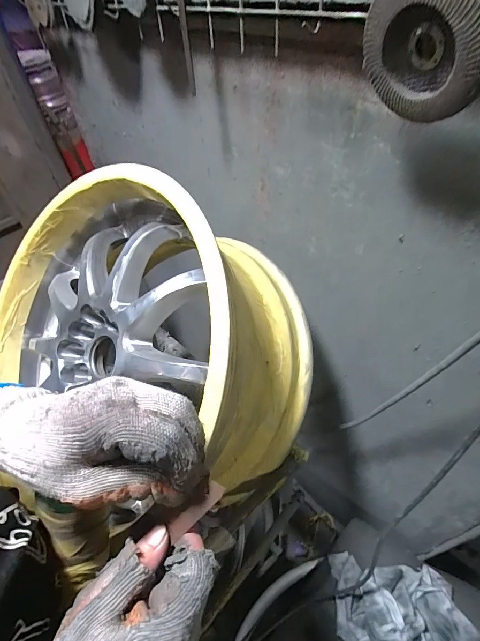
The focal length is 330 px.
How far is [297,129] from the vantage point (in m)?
0.45

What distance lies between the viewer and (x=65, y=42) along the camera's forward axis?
2.478ft

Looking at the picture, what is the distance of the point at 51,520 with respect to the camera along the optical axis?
0.27 meters

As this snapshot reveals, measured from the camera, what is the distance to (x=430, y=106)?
0.28 metres

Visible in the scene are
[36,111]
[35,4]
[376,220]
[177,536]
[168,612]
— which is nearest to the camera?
[168,612]

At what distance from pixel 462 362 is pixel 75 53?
3.040ft

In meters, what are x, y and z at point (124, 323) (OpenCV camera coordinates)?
(-0.139, 0.008, 0.400)

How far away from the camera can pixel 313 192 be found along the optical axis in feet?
1.57

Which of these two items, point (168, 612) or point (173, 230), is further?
point (173, 230)

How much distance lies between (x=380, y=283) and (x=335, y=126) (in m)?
0.19

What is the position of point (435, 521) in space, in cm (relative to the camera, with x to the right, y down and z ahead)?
(36.0, 37.5, 57.4)

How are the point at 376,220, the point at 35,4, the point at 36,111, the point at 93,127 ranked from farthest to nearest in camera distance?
the point at 36,111
the point at 93,127
the point at 35,4
the point at 376,220

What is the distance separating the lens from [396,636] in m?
0.46

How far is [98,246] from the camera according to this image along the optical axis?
19.43 inches

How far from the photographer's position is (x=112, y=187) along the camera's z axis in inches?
17.67

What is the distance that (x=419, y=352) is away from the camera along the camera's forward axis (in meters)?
0.45

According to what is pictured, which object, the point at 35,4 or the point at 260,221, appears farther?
the point at 35,4

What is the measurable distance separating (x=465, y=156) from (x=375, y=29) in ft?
0.44

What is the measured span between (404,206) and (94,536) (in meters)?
0.46

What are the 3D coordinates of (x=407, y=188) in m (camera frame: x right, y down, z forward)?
(0.181, -0.137, 0.385)

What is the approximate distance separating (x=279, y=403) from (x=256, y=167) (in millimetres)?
357

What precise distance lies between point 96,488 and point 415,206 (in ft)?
1.32

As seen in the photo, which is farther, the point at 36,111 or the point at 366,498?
the point at 36,111
